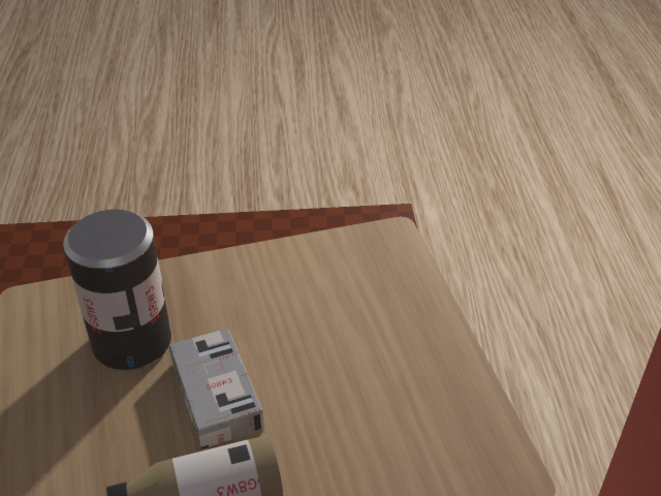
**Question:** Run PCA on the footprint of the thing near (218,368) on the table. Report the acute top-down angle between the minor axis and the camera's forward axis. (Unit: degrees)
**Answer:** 68

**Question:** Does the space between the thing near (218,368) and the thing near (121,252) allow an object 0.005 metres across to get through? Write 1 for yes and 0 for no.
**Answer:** 1

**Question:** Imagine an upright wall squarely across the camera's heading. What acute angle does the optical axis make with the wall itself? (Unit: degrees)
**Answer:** 48

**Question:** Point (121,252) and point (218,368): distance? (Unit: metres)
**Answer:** 0.120

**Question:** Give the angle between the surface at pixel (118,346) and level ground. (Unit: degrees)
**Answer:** 90

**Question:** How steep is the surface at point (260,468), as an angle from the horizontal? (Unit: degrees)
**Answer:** 31

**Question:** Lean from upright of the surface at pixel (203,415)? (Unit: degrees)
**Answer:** 90

